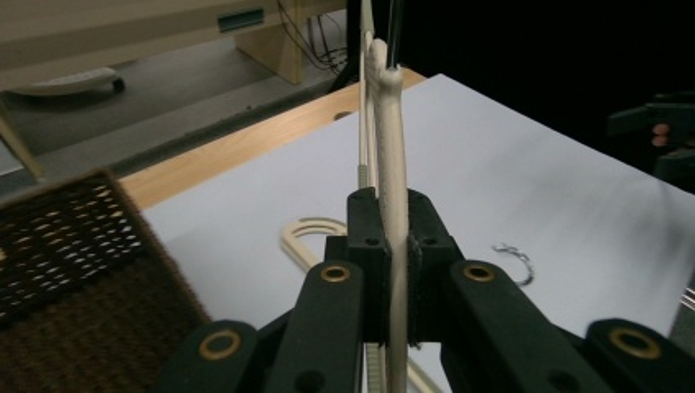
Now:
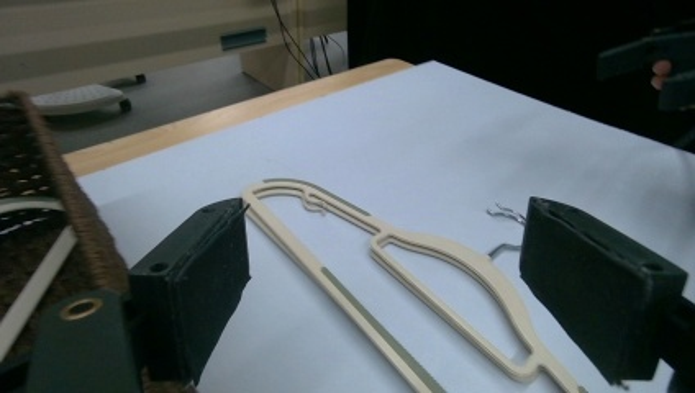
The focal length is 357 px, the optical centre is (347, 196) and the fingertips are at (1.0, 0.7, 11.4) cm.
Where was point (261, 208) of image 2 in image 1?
[300, 247]
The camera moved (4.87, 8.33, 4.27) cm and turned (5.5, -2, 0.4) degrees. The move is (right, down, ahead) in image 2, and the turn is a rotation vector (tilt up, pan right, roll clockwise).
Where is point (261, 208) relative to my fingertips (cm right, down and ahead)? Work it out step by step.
Match in image 1: (300, 247)
Lens distortion: small
With the camera's turn undone = (300, 247) rotated by (-5.5, 2, -0.4) degrees = (312, 283)
Disparity in y = 283 - 208 = 75 px
Pixels from centre = 283 - 196 = 87 px
Depth = (focal length * move down - pixels from centre * move ahead) / disparity = (357 * 8.33 - 87 * 4.27) / 75 = (2973.81 - 371.49) / 75 = 2602.32 / 75 = 34.7 cm
Right of the camera = (x - centre x) * depth / focal length = (261 - 347) * 34.7 / 357 = -8.4 cm
Down from the camera = (y - centre y) * depth / focal length = (208 - 196) * 34.7 / 357 = 1.2 cm
Offset = (right, down, depth) - fingertips = (-8.4, 1.2, 34.7) - (1.0, 0.7, 11.4) = (-9.4, 0.5, 23.3) cm
Between the fingers? no
